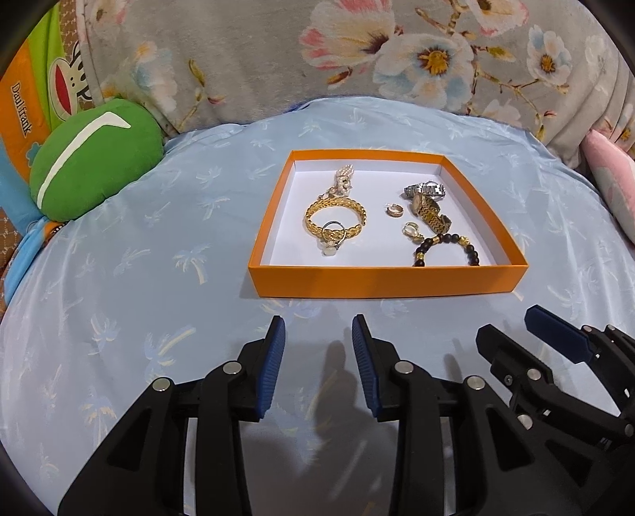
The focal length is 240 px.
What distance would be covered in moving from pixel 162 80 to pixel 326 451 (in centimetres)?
63.6

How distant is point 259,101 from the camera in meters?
0.427

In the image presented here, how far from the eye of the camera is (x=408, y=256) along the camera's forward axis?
0.193 meters

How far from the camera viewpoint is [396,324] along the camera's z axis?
150mm

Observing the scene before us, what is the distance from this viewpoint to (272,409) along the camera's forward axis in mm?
114

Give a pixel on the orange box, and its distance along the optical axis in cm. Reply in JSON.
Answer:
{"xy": [387, 279], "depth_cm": 14.9}

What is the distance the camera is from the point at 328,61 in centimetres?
35.7

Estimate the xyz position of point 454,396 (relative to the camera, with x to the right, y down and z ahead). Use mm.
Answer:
(46, 47, 63)

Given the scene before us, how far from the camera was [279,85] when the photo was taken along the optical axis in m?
0.403

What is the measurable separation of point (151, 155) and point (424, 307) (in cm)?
55.3

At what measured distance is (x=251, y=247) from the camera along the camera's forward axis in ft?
0.688

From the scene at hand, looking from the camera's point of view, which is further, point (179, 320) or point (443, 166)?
point (443, 166)

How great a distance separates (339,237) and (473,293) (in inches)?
4.75

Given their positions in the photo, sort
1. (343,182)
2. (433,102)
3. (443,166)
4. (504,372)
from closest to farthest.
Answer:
1. (504,372)
2. (343,182)
3. (443,166)
4. (433,102)

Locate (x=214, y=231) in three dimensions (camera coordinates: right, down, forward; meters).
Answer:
(-0.104, -0.027, 0.231)

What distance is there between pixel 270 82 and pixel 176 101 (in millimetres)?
219

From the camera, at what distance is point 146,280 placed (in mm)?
186

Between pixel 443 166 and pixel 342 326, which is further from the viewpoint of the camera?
pixel 443 166
